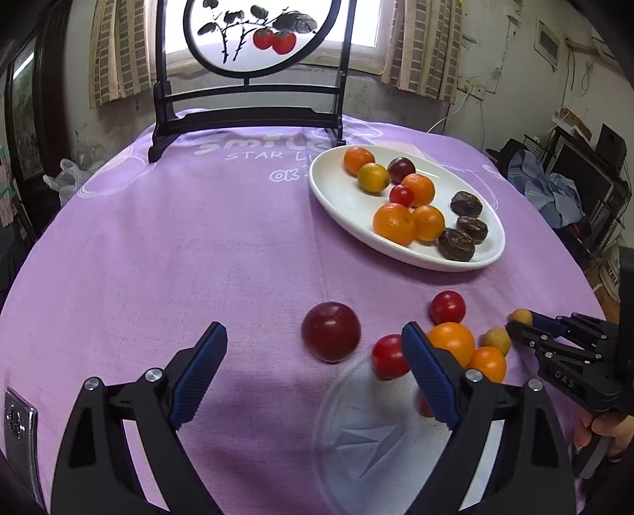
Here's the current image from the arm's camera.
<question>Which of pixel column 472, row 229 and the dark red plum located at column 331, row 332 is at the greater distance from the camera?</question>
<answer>pixel column 472, row 229</answer>
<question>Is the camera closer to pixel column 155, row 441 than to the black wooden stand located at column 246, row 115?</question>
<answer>yes</answer>
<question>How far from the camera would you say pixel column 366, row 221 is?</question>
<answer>0.252 m</answer>
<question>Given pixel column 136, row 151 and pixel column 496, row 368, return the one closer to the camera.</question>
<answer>pixel column 496, row 368</answer>
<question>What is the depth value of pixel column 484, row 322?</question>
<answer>0.182 m</answer>
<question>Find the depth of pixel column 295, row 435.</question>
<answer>0.118 m</answer>
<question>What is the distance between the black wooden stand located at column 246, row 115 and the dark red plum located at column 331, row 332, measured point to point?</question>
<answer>0.422 m</answer>
